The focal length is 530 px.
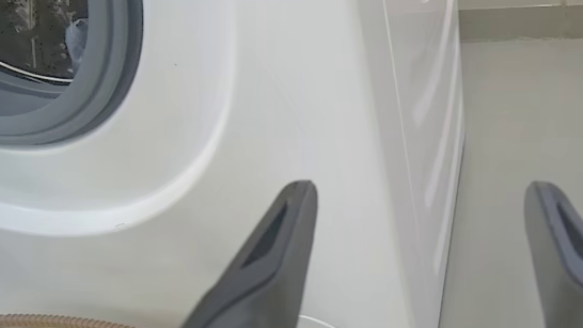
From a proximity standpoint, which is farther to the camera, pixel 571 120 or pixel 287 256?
pixel 571 120

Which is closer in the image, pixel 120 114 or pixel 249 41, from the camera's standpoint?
pixel 249 41

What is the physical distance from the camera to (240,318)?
0.075m

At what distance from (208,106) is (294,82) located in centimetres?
7.2

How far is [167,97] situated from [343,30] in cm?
14.3

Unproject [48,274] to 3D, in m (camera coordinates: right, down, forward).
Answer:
(-0.208, 0.094, 0.518)

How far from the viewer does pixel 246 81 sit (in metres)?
0.300

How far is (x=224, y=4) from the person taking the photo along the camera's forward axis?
0.286 metres

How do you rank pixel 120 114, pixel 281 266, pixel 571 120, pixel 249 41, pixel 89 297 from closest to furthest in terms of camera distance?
pixel 281 266 < pixel 249 41 < pixel 120 114 < pixel 89 297 < pixel 571 120

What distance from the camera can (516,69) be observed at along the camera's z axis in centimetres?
88.6

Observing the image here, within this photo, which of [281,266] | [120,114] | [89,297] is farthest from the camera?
[89,297]

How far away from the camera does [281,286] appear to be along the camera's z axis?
8.2 centimetres

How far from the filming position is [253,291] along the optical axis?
79 millimetres

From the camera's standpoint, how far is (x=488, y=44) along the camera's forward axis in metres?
0.978

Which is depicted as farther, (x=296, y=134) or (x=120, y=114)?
(x=120, y=114)

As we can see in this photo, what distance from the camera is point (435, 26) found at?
0.448 metres

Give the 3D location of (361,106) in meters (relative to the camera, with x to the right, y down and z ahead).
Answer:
(0.037, -0.031, 0.284)

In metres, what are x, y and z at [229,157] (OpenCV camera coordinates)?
(-0.038, -0.005, 0.345)

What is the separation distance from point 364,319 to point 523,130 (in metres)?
0.468

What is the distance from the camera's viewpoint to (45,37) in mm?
555

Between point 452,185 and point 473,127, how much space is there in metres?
0.205

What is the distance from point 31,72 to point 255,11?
0.301 meters

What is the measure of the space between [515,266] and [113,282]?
0.402m
